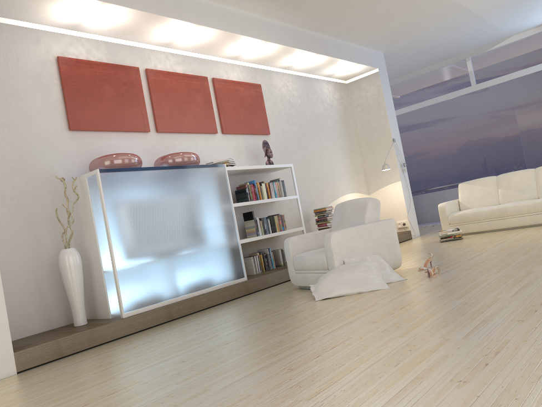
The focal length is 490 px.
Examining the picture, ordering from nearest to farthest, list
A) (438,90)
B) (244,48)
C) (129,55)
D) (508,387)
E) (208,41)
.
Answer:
(508,387) < (129,55) < (208,41) < (244,48) < (438,90)

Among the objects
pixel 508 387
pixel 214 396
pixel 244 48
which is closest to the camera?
pixel 508 387

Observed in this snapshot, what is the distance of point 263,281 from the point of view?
19.4 ft

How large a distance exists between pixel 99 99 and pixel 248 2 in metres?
2.31

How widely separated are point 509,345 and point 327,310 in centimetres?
176

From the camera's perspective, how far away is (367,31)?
8.13 m

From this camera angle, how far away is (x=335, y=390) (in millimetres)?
2134

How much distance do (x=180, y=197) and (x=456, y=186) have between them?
40.3 ft

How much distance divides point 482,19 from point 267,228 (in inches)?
218

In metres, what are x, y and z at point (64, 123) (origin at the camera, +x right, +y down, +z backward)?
(-2.15, -0.83, -5.08)

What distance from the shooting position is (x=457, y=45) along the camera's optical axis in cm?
988

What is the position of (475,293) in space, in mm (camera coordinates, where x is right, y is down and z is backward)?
(1469, 645, -3536)

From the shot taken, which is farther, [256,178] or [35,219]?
[256,178]

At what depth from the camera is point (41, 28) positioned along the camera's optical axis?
507 centimetres

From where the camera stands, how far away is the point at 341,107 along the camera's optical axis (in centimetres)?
932

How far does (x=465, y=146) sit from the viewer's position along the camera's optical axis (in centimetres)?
1546

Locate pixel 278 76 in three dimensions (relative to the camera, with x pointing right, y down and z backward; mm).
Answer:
(126, -2080, -8006)

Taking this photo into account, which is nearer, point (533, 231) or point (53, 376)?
point (53, 376)

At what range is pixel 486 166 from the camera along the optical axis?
50.6 feet

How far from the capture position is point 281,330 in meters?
3.51

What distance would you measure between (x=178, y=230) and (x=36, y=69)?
217 centimetres

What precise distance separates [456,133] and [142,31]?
12.2 metres

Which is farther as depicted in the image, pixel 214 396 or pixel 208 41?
pixel 208 41
